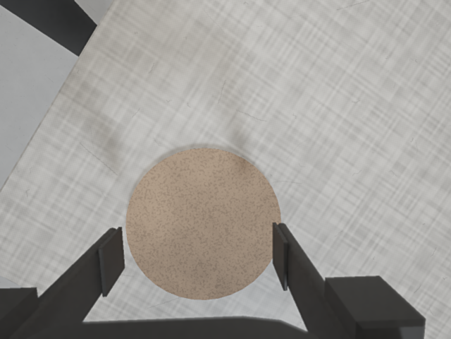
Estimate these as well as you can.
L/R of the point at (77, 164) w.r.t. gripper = left
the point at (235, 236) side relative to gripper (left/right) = right
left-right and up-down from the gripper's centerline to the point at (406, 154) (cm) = 13.6 right; 3.7 up
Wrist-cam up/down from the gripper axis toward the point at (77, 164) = up
